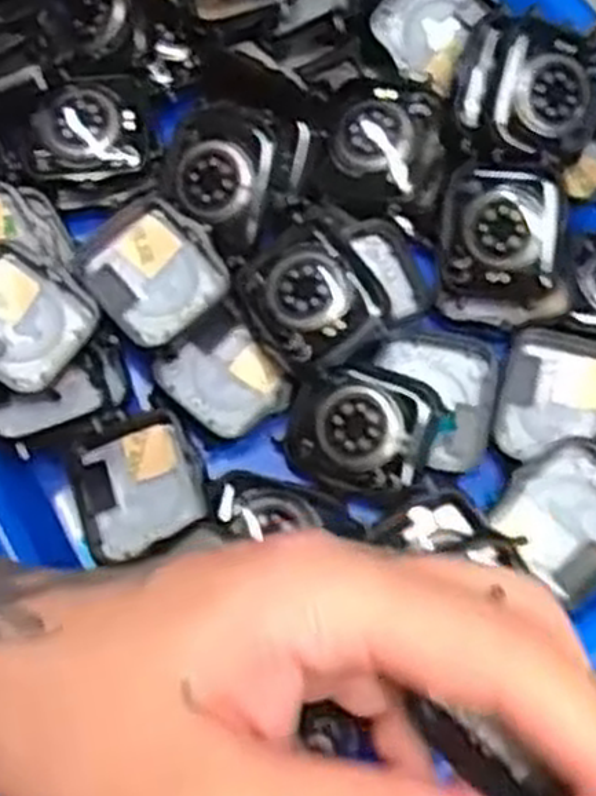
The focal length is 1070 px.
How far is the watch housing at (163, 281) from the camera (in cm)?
33.2
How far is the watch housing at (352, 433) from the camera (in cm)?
31.4
